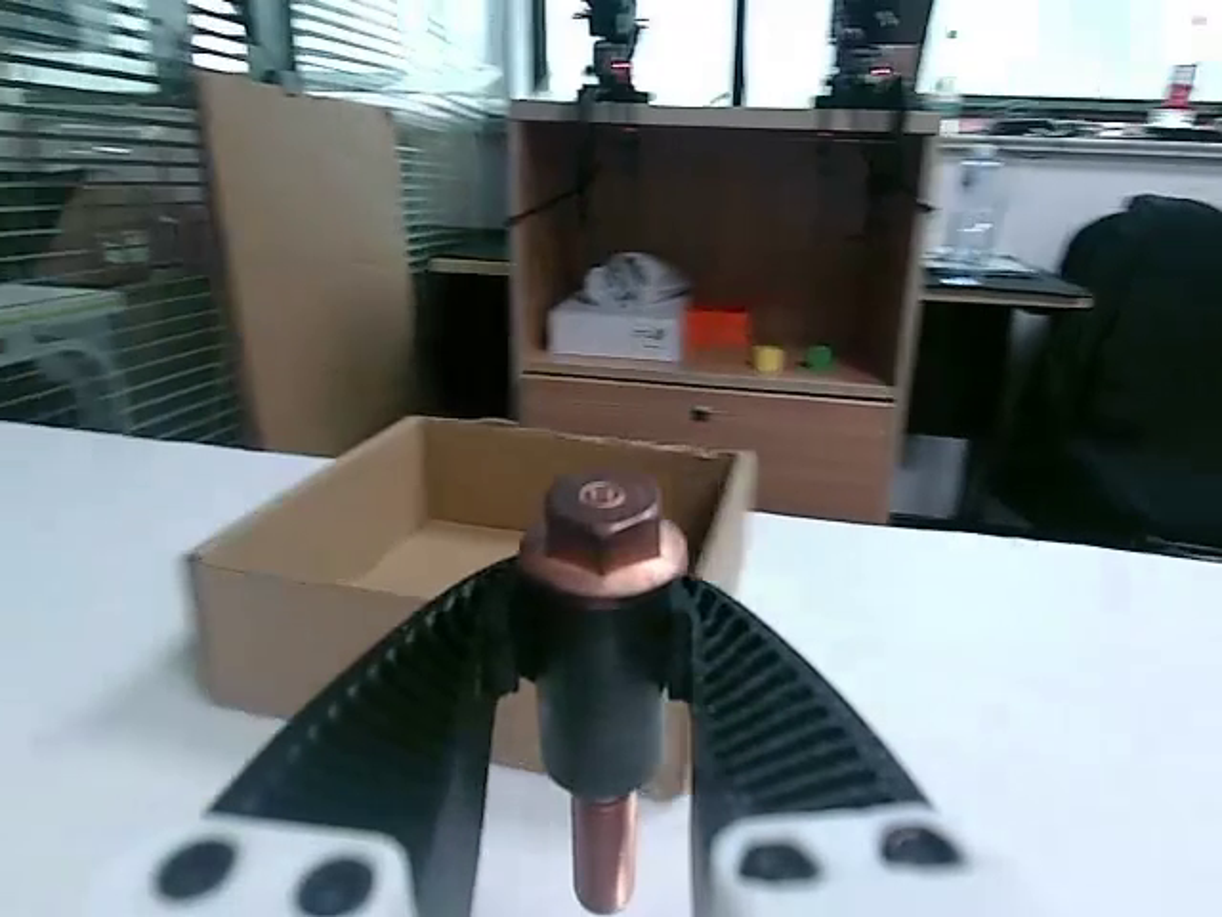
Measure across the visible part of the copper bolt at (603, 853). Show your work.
Actual span ≈ 1.0 cm
Edge pixels: (573, 853), (634, 853)
Span in pixels = 634 - 573 = 61 px
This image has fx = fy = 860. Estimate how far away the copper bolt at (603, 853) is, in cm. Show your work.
Distance from the camera = focal length × actual span / span in pixels = 860 × 1.0 / 61 = 14.1 cm
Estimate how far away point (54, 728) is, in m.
0.251
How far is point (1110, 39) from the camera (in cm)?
211.5
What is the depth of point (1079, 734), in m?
0.274
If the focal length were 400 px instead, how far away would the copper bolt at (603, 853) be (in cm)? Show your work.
Distance from the camera = focal length × actual span / span in pixels = 400 × 1.0 / 61 = 6.6 cm
